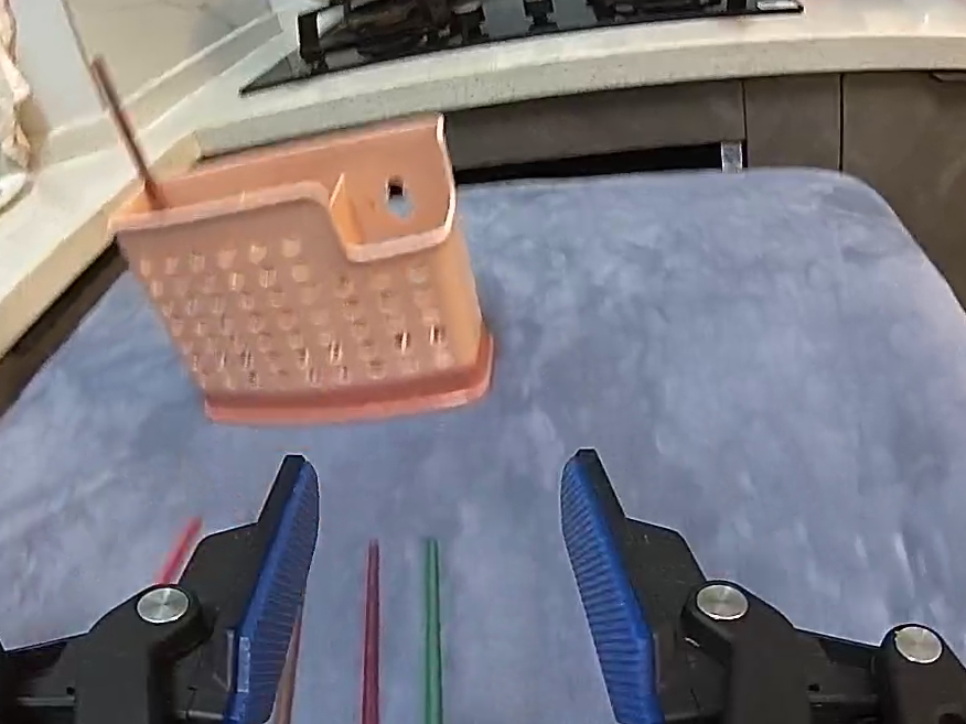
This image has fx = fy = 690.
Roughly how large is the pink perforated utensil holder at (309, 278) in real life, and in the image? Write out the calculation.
Physical size ≈ 16.1 cm
Edge pixels: (271, 147), (330, 420)
Apparent size = sqrt((330 - 271)^2 + (420 - 147)^2) = 279 px
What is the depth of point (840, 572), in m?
0.237
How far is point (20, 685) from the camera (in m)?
0.063
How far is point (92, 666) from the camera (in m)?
0.062
